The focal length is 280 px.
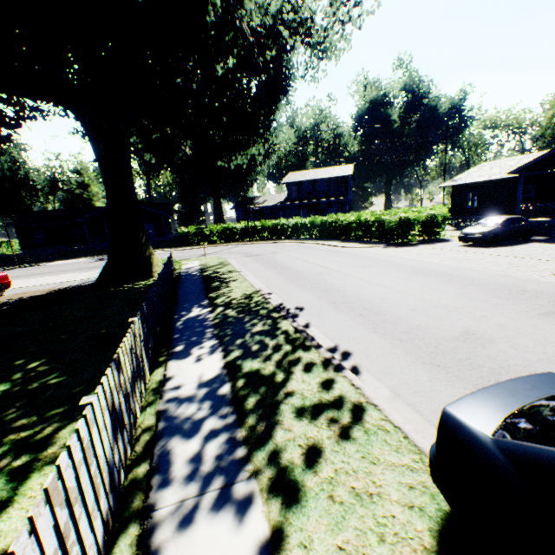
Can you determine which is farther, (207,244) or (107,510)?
(207,244)

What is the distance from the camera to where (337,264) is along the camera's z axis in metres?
15.4

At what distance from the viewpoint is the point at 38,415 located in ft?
15.4

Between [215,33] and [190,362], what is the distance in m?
12.3

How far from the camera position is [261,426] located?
389 centimetres

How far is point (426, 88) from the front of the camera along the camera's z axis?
213 ft

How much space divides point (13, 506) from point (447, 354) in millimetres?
6859

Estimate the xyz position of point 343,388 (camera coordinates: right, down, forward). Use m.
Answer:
(1.09, 1.82, 4.56)

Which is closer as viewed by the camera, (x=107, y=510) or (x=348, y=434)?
(x=107, y=510)

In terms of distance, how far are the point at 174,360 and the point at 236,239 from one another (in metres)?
29.9

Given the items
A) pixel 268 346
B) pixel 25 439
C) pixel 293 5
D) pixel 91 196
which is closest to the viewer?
pixel 25 439

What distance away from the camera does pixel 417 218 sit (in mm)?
21203

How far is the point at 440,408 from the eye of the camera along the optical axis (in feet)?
13.4

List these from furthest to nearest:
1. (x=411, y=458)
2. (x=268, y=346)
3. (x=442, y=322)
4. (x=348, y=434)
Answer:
(x=442, y=322) > (x=268, y=346) > (x=348, y=434) > (x=411, y=458)

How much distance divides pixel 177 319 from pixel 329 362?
16.9 feet

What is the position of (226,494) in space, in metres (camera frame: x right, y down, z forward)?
(-0.54, 2.33, 2.97)

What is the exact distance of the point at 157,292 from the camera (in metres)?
8.25

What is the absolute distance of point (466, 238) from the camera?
17.6 m

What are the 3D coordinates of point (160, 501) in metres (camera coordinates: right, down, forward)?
(-1.24, 2.39, 2.96)

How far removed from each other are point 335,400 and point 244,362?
6.76 feet

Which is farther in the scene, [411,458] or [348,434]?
[348,434]

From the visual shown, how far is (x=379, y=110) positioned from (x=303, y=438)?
83082 mm

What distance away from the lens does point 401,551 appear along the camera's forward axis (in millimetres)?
2354
